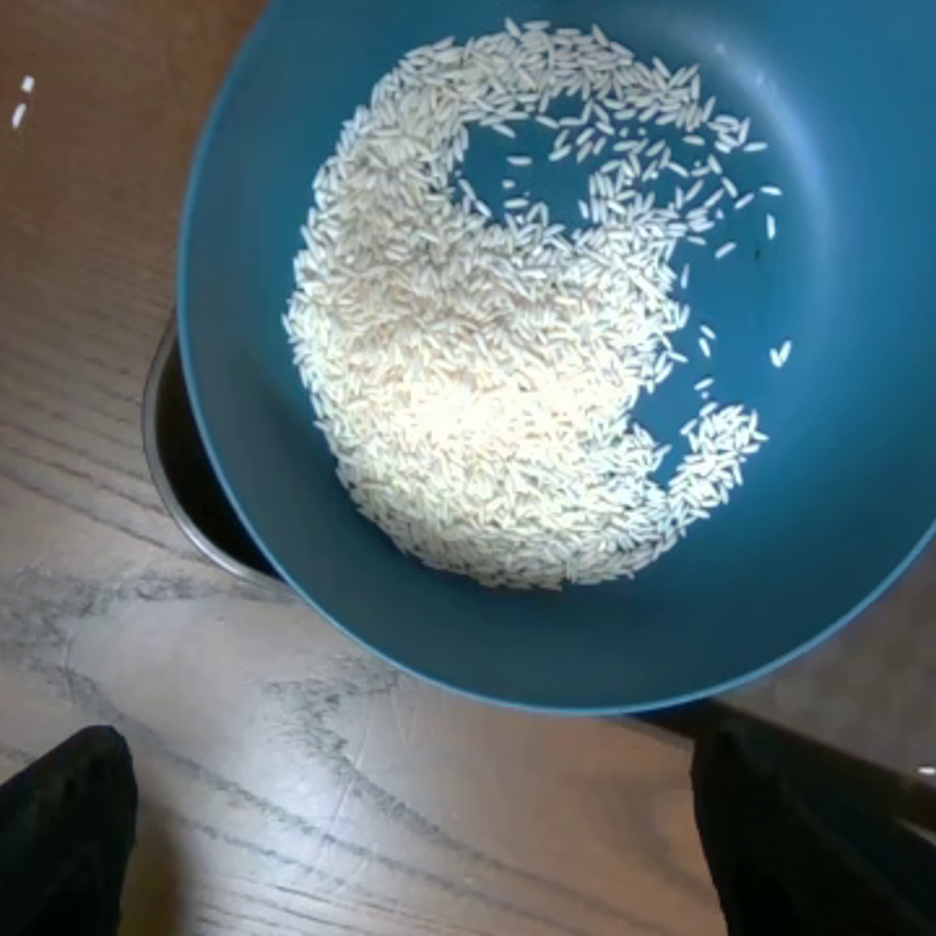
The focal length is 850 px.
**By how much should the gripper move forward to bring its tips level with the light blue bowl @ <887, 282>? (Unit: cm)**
15.6cm

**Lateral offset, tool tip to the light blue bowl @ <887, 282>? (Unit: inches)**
5.0in to the right

